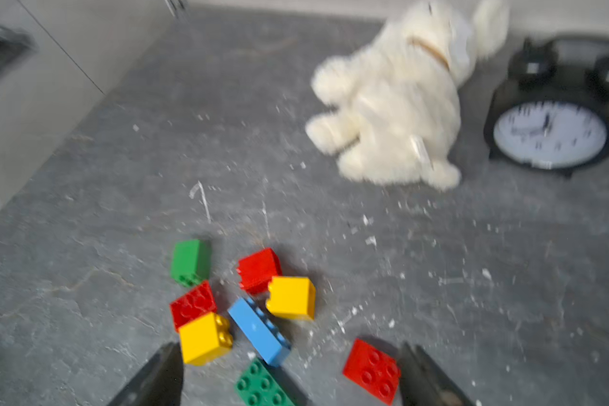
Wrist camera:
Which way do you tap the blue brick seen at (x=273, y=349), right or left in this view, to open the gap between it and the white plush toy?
Left
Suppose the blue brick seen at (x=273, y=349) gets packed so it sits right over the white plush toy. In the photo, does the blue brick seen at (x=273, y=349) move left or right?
Right
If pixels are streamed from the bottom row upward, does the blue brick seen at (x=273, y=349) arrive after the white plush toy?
No
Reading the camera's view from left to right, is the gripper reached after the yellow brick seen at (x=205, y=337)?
Yes
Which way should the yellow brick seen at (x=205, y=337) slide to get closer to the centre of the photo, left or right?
Right
